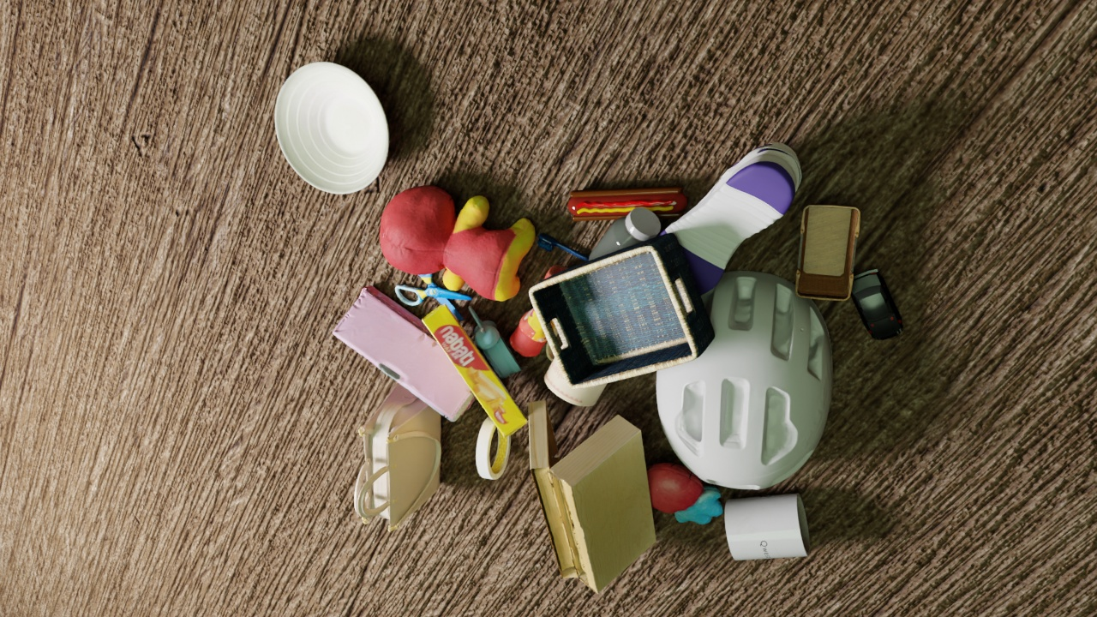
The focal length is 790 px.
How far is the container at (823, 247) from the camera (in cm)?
93.6
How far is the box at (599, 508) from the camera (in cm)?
108.9
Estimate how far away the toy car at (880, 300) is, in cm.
95.4
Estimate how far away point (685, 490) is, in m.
1.094
